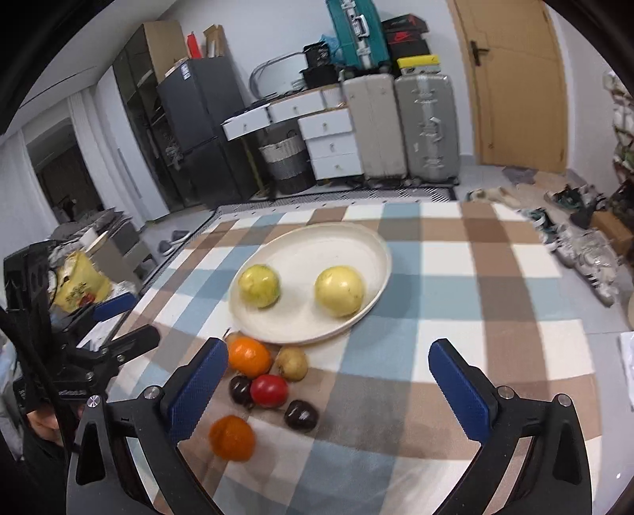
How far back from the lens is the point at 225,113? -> 61.9in
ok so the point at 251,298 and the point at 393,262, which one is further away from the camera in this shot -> The point at 393,262
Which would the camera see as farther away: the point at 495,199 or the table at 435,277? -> The point at 495,199
